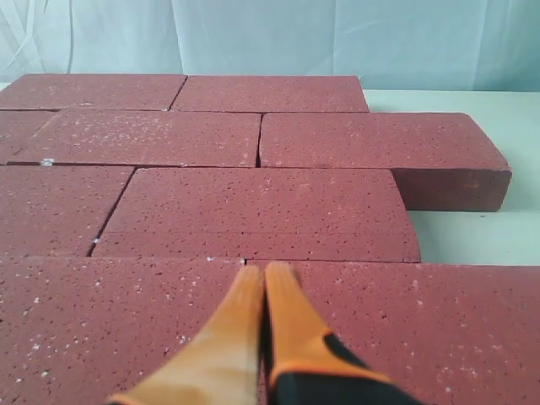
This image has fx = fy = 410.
Estimate the camera's range to the bricks at pixel x=254, y=212.

The bricks at pixel x=254, y=212 appear at a camera distance of 337 mm.

Estimate the distance between the camera and the spot at pixel x=149, y=287.

The camera sees the spot at pixel x=149, y=287 at a depth of 273 mm.

Please tell me the depth of the spot at pixel x=445, y=30 as seen from the camera.

The spot at pixel x=445, y=30 is at a depth of 617 mm.

What margin of depth does the spot at pixel x=412, y=154 have over the spot at pixel x=389, y=229?

Relative to the camera, the spot at pixel x=412, y=154 is deeper than the spot at pixel x=389, y=229 by 88 mm.

Need the camera-distance difference: the spot at pixel x=131, y=362 minus the spot at pixel x=218, y=350.

From the viewpoint, the spot at pixel x=131, y=362 is farther than the spot at pixel x=218, y=350 by approximately 157 mm.

Estimate the distance between the camera and the spot at pixel x=327, y=213.

Measured from the camera, the spot at pixel x=327, y=213 is 334 mm away.

Based on this photo, what's the distance between the spot at pixel x=412, y=154 and the bricks at pixel x=254, y=212?

The straight-line distance between the spot at pixel x=412, y=154 and the bricks at pixel x=254, y=212 is 173 mm.

If you stretched a string from the spot at pixel x=131, y=362 straight to the spot at pixel x=445, y=30, how long would it be?

Going straight from the spot at pixel x=131, y=362 to the spot at pixel x=445, y=30 covers 606 mm.

